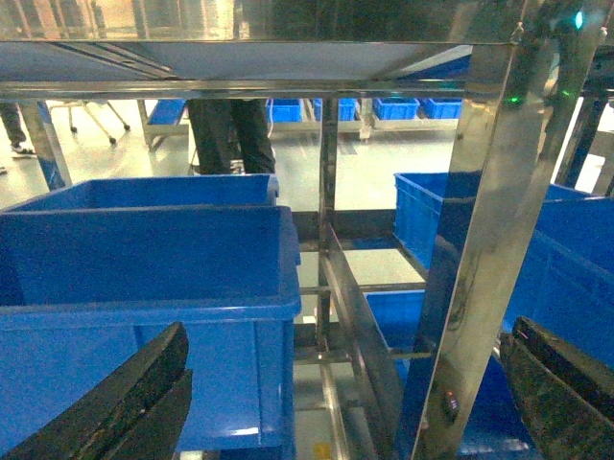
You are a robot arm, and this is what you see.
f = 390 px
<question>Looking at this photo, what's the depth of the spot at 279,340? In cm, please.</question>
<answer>About 35.3 cm.</answer>
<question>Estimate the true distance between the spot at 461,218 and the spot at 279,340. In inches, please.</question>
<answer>About 8.2 in.</answer>
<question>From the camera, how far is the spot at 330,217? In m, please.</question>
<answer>About 0.998 m.</answer>
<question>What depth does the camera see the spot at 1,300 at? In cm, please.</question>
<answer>About 59.1 cm.</answer>
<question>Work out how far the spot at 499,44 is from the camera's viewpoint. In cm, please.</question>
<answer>About 15.9 cm.</answer>
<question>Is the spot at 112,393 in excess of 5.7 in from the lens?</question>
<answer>No.</answer>
